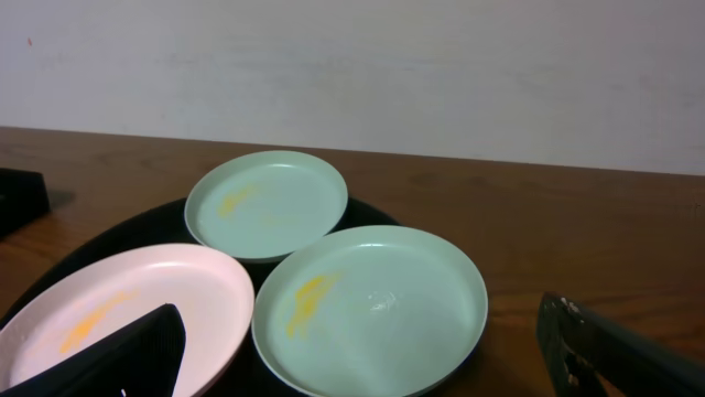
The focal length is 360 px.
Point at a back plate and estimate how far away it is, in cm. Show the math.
Position in the image: (267, 204)
Endpoints: (194, 237), (337, 171)
Span in the image = sqrt((337 - 194)^2 + (237 - 171)^2) = 157 px
Actual span: about 17.8 cm
Depth = focal length * actual span / span in the image = 360 * 17.8 / 157 = 40.8 cm
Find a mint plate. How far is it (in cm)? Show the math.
Position in the image: (371, 309)
Endpoints: (253, 310), (488, 310)
Span in the image = 488 - 253 = 235 px
Actual span: about 18.2 cm
Depth = focal length * actual span / span in the image = 360 * 18.2 / 235 = 27.9 cm
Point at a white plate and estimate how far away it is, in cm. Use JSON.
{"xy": [122, 309], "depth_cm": 30.4}
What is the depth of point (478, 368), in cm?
26.8
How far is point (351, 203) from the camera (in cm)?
42.0
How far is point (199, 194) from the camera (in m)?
0.414
